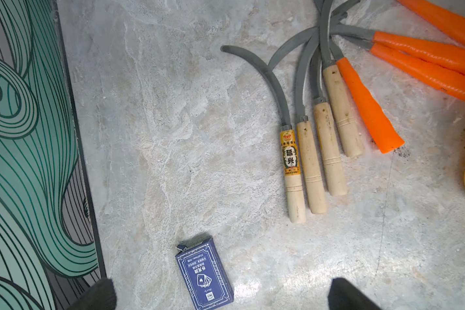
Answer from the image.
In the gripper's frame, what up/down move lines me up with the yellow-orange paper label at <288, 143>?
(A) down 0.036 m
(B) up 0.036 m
(A)
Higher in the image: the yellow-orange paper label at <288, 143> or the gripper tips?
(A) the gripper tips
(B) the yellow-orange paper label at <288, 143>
(B)
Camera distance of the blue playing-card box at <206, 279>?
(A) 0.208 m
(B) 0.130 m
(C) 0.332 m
(C)
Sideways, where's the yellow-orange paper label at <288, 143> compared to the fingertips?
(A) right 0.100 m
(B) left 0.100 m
(A)
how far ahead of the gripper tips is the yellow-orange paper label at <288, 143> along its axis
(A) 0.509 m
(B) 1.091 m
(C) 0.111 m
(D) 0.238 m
(D)
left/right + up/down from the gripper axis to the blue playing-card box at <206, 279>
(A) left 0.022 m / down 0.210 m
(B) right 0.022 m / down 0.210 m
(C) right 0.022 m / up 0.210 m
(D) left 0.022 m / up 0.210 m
(A)
